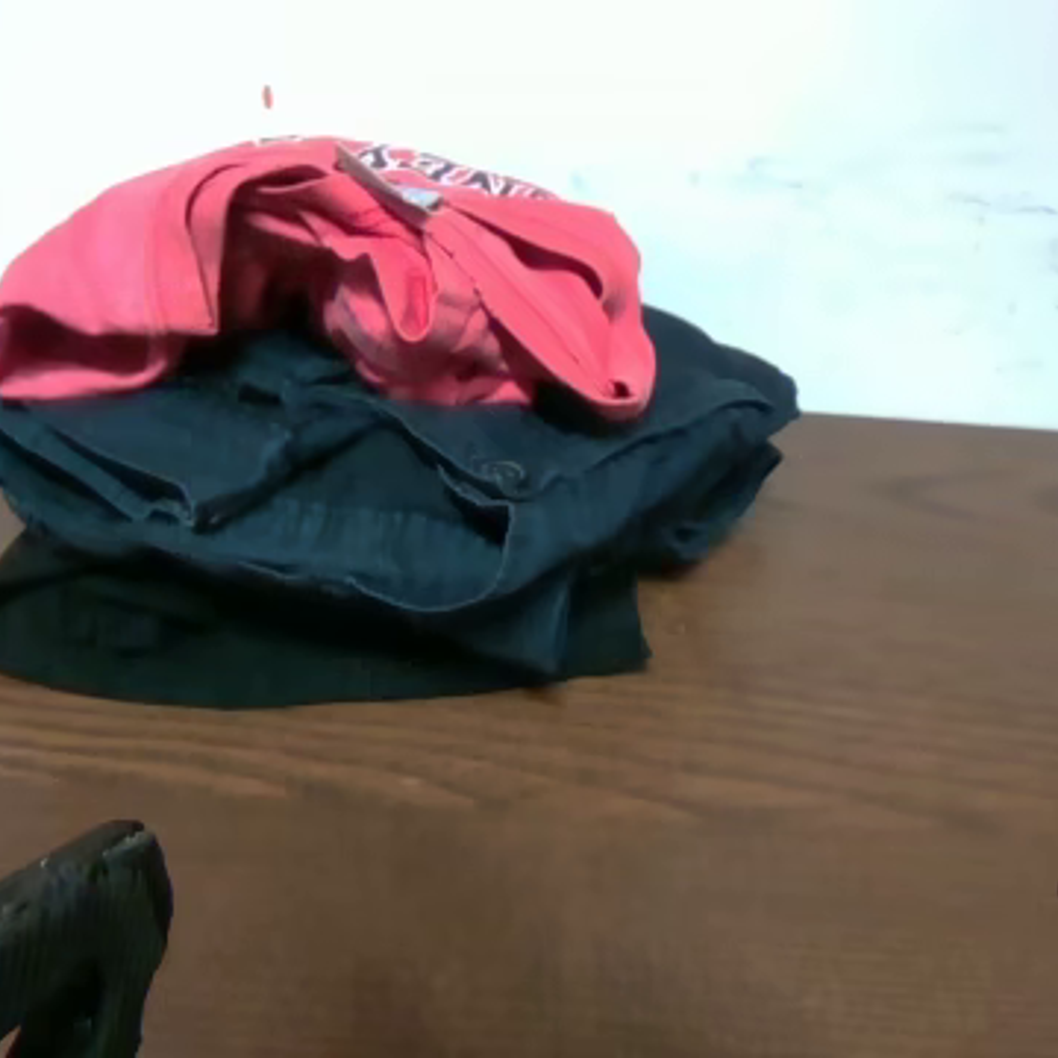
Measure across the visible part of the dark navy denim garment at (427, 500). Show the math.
Real size: about 30.2 cm
Opposite edges: (29, 525), (762, 480)
Size in the image = sqrt((762 - 29)^2 + (525 - 480)^2) = 734 px
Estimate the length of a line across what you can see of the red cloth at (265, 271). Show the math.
Real size: about 21.0 cm
Opposite edges: (13, 263), (635, 284)
Size in the image = sqrt((635 - 13)^2 + (284 - 263)^2) = 622 px
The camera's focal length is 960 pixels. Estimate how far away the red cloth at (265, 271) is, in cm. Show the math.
Distance from the camera = focal length * real size / size in the image = 960 * 21.0 / 622 = 32.4 cm
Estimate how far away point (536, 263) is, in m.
0.336
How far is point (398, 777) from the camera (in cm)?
32.8
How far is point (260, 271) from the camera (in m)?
0.333
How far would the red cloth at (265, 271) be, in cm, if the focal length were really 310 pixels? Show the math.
Distance from the camera = focal length * real size / size in the image = 310 * 21.0 / 622 = 10.5 cm
